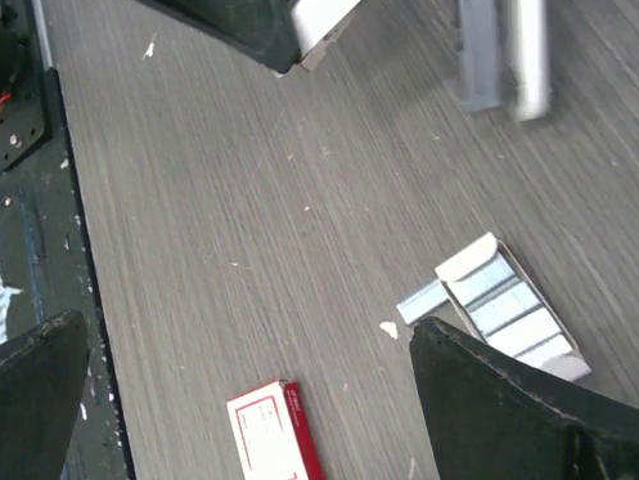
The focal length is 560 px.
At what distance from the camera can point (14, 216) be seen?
45.1 centimetres

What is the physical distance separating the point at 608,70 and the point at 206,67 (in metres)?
0.239

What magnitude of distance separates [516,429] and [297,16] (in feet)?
0.588

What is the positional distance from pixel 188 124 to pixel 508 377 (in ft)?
1.041

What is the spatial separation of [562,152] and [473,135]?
4.0 cm

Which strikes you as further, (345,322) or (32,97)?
(32,97)

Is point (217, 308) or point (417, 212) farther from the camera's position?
point (217, 308)

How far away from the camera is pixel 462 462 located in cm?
11.5

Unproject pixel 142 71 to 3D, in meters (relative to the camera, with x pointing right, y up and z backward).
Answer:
(-0.134, 0.127, -0.410)

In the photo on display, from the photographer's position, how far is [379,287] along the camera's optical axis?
28.4cm

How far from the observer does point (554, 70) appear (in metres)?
0.265

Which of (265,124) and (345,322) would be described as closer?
(345,322)

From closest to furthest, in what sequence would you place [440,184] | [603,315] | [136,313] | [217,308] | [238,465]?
[603,315] < [440,184] < [238,465] < [217,308] < [136,313]

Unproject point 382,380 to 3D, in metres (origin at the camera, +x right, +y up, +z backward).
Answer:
(0.030, -0.068, -0.273)

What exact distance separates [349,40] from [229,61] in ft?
0.290

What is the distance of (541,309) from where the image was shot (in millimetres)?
236

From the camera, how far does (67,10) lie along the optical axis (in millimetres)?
480

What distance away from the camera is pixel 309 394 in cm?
29.0

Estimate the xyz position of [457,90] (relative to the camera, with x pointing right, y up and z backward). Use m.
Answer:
(0.067, 0.073, -0.285)

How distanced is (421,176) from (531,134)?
0.053m

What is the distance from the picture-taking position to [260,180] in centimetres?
33.4

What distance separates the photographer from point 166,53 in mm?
400

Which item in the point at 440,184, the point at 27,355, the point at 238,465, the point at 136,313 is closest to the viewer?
the point at 27,355
